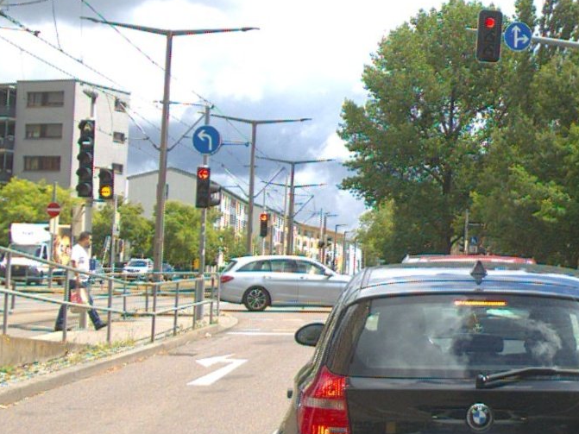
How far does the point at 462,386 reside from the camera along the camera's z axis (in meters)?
5.30

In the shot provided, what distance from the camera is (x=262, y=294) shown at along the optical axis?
37065mm

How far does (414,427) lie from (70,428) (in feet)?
23.3

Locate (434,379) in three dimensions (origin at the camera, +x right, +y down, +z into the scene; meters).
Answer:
(0.55, 0.59, 5.26)

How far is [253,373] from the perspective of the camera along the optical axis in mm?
17408

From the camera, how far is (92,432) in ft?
38.3

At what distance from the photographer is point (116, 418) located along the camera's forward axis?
12.7 m

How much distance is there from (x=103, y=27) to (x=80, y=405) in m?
41.4

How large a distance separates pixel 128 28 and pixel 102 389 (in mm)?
40114

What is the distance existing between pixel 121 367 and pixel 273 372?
1948mm

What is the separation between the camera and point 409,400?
17.3ft

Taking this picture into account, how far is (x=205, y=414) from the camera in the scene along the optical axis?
12878 mm

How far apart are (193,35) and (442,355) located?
160 feet

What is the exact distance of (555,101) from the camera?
2720 inches

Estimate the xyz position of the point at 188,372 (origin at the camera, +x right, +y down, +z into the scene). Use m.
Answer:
(-1.23, 1.84, 17.64)

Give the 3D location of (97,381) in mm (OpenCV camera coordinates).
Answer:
(-2147, 1778, 16240)

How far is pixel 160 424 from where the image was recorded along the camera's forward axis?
12.1 metres
